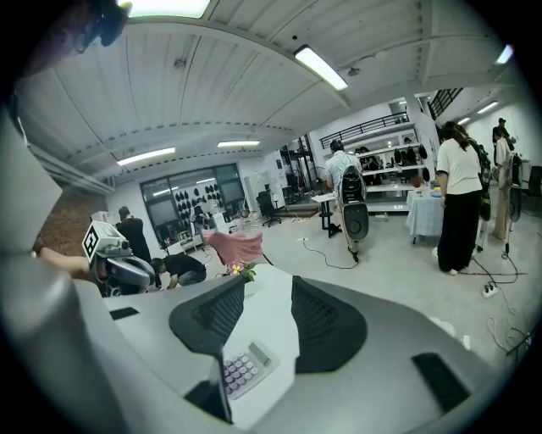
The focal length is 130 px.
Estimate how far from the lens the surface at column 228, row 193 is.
193.9 inches

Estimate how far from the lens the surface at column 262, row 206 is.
169.5 inches

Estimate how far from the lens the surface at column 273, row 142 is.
181.3 inches

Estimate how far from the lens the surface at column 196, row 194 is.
163.4 inches

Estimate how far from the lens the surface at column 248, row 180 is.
188.6 inches

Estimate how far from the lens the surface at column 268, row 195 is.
174.3 inches

